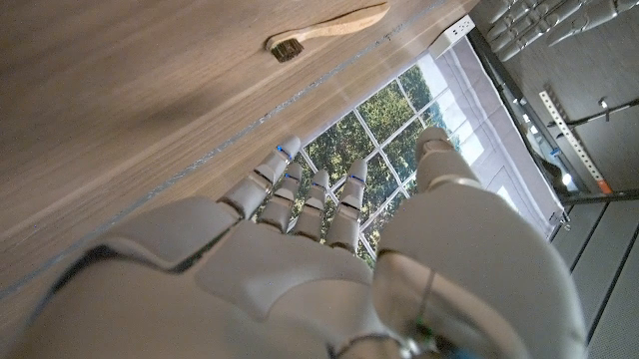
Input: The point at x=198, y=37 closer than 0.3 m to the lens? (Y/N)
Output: Y.
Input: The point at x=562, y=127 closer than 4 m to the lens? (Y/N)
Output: Y.
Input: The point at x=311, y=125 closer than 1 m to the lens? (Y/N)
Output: Y.
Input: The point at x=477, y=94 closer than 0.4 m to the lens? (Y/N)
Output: N.
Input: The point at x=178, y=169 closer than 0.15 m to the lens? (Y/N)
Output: N.
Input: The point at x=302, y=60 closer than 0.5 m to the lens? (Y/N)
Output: Y.
